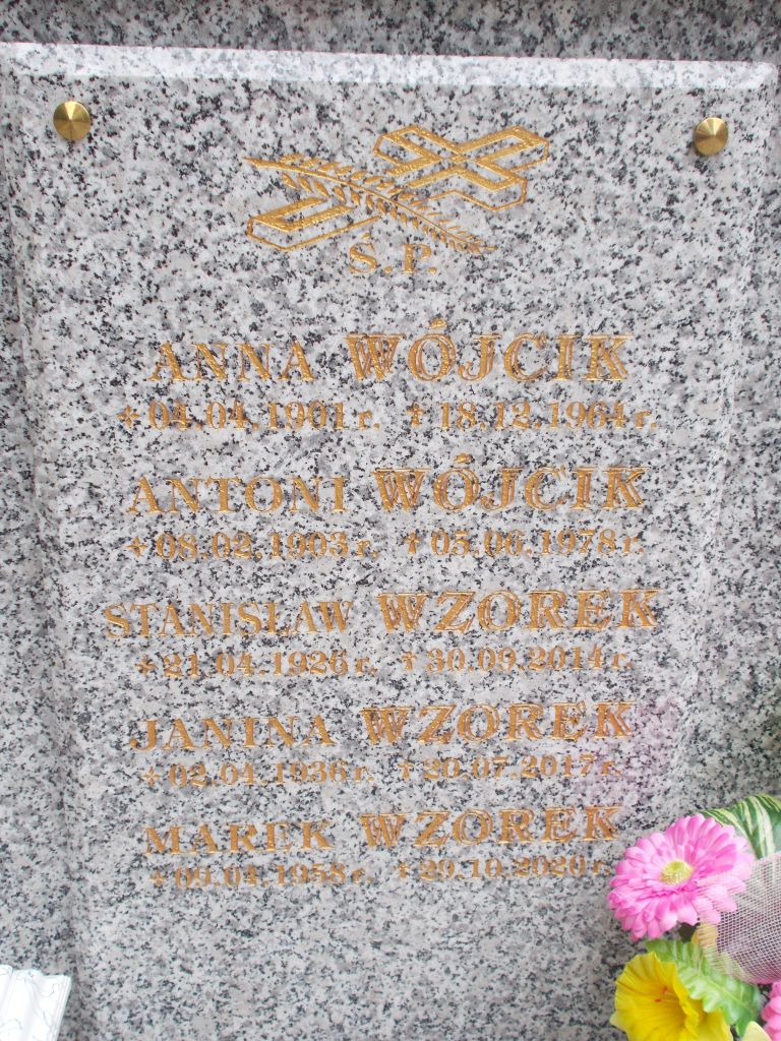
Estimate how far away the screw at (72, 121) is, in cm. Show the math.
Edges: (72, 100), (72, 142)
Real size ≈ 2.4 cm
Apparent size = 142 - 100 = 42 px
Focal length ≈ 1170 px
Depth = focal length · real size / apparent size = 1170 · 2.4 / 42 = 66.9 cm
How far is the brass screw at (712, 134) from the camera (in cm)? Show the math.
Edges: (710, 116), (710, 156)
Real size ≈ 2.4 cm
Apparent size = 156 - 116 = 40 px
Depth = focal length · real size / apparent size = 1170 · 2.4 / 40 = 70.2 cm
